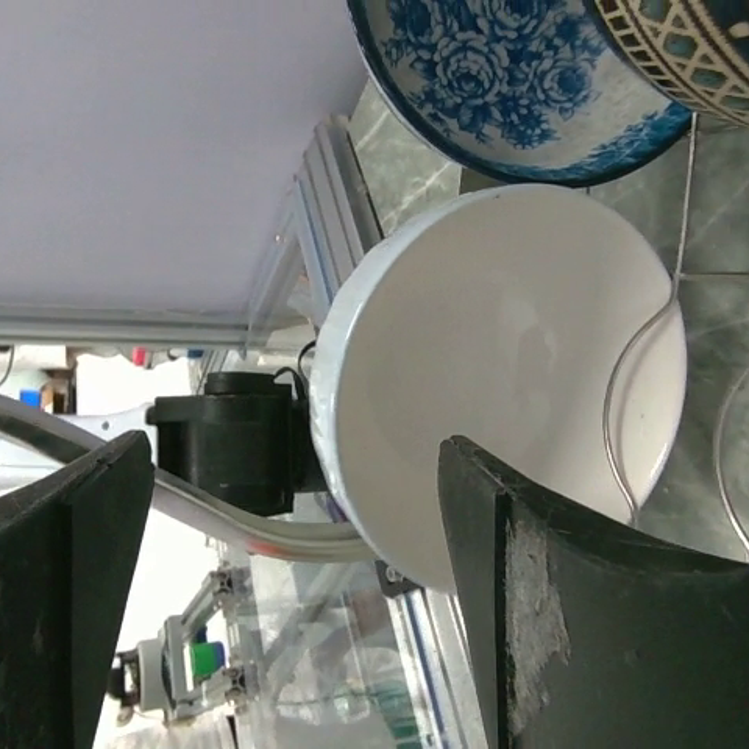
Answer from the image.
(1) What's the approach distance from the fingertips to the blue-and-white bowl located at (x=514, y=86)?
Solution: About 5.1 inches.
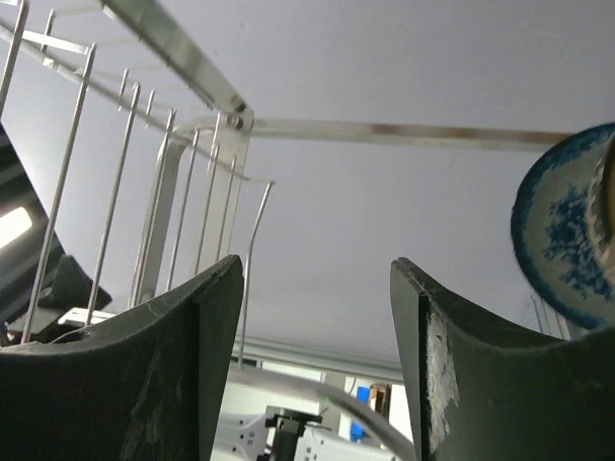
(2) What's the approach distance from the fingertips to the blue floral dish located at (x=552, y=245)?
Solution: About 2.5 inches.
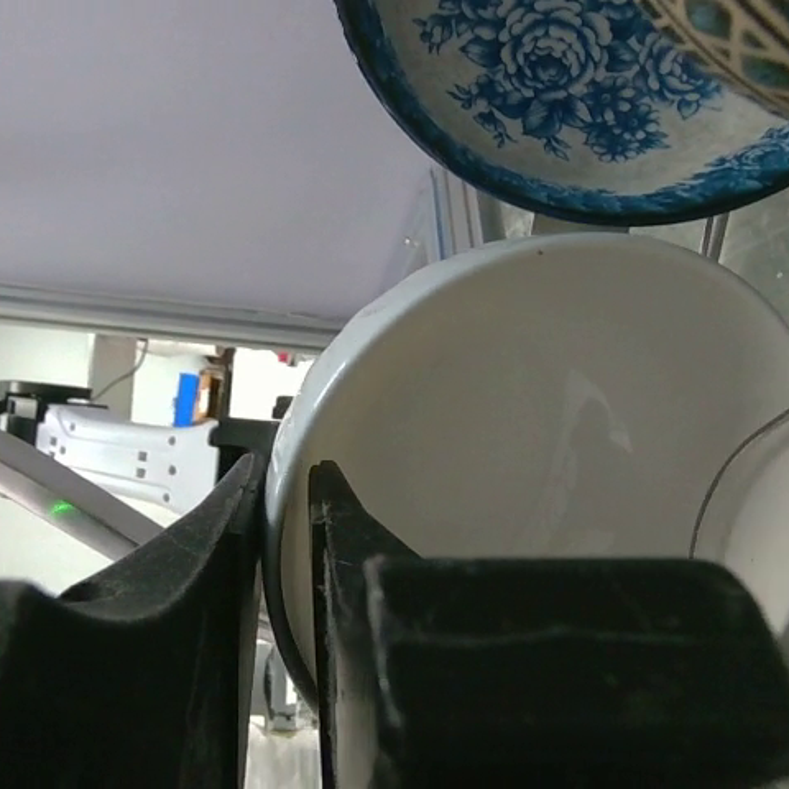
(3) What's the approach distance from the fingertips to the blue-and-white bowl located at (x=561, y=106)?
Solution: About 3.0 inches.
